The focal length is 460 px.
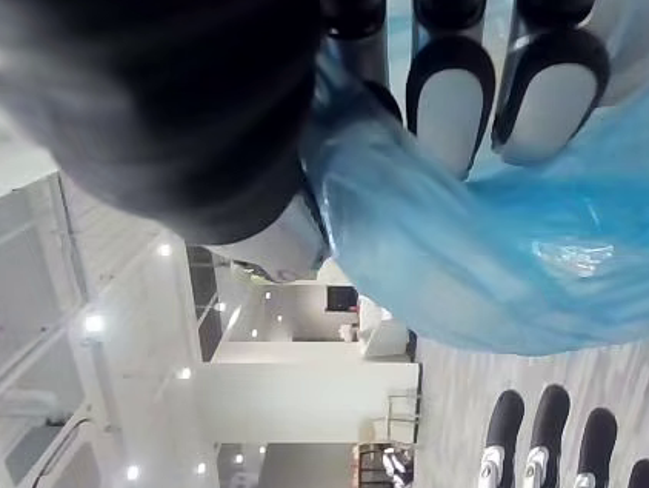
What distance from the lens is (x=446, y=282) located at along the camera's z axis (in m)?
0.106

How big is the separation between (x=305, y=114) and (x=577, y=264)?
83mm

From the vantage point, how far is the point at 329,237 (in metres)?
0.111

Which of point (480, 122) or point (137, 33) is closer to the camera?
point (137, 33)

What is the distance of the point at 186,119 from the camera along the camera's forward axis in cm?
6.2

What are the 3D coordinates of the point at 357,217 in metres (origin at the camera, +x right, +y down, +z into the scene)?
(0.008, -0.006, 0.111)

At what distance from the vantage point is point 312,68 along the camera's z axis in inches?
2.81

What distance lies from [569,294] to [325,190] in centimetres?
6.6

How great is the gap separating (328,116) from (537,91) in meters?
0.046

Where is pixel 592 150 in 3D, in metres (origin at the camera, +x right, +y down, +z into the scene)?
(0.075, -0.026, 0.126)

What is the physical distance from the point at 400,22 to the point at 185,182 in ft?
0.277

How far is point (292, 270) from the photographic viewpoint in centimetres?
11.6

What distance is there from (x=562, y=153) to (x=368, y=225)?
0.058m

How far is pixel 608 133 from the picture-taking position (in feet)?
0.414

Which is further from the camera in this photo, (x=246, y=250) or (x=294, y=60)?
(x=246, y=250)

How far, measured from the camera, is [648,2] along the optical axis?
14.1cm

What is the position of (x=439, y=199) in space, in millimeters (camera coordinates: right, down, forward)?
(28, -11, 110)

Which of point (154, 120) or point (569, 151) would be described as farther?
point (569, 151)

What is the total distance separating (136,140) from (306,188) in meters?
0.046

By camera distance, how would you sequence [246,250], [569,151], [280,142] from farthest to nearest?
[569,151] → [246,250] → [280,142]

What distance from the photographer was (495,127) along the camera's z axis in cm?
11.6

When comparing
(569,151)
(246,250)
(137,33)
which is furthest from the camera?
(569,151)

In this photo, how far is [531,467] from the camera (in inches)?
9.08
